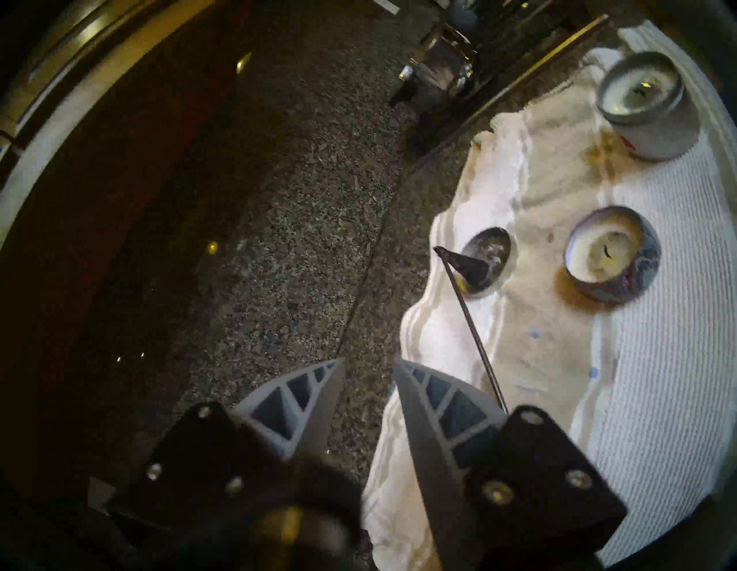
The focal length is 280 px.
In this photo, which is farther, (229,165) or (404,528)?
(229,165)

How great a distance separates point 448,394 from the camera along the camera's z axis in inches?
3.67

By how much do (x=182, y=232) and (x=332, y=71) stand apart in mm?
587

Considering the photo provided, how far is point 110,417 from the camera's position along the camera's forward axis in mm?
382

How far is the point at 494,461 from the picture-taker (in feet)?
0.199

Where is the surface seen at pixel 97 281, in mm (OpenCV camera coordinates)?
(-456, -8, 400)

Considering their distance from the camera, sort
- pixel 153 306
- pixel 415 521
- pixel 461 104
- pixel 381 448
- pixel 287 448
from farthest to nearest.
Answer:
pixel 461 104, pixel 153 306, pixel 381 448, pixel 415 521, pixel 287 448

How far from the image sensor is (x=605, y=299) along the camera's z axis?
0.164 m

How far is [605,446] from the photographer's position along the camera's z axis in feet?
0.439

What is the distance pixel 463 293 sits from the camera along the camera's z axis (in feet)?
1.009

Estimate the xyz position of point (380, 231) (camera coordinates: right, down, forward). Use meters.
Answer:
(0.033, -0.135, 0.683)

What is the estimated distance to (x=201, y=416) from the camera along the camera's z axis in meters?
0.074

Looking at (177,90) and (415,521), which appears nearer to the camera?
(415,521)

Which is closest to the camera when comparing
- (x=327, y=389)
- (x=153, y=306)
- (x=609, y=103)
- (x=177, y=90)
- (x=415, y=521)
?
(x=327, y=389)

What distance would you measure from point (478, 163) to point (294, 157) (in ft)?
1.322

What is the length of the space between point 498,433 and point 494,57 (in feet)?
2.152

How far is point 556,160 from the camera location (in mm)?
270

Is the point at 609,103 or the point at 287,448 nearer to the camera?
the point at 287,448

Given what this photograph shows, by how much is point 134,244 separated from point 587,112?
2.256 ft

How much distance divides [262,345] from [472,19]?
39.26 inches

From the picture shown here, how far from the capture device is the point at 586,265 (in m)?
0.172

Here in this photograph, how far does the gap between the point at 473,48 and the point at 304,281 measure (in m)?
0.608

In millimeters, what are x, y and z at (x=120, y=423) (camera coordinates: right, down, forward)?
(-415, 230, 388)
